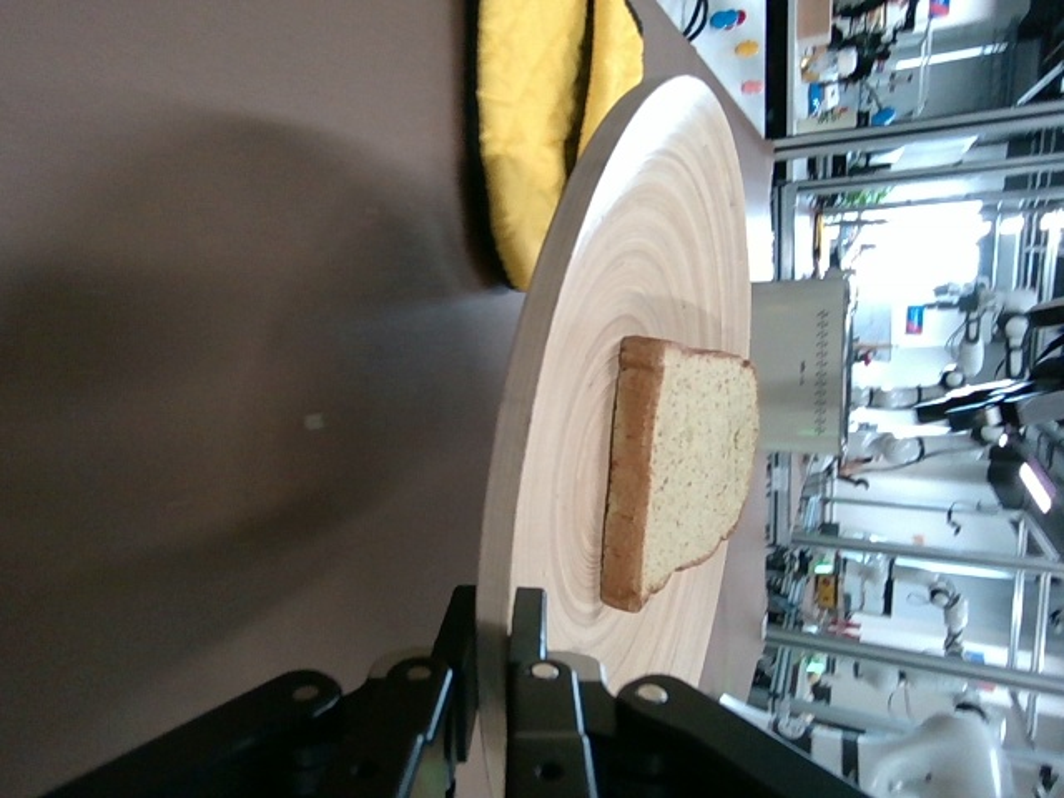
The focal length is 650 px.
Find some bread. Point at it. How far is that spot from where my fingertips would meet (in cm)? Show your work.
Where the fingertips would meet: at (496, 649), depth ~ 16.4 cm
Bread: at (685, 408), depth ~ 27.0 cm
Forward = object depth - fingertip depth = 27.0 - 16.4 = 10.6 cm
Right of the fingertips ~ 7.3 cm
Down from the fingertips ~ -6.1 cm
Distance = sqrt(forward**2 + right**2 + down**2) = sqrt(10.6**2 + 7.3**2 + (-6.1)**2) = 14.2 cm
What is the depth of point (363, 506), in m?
0.27
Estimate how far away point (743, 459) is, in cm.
32.7
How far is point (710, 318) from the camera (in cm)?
31.7
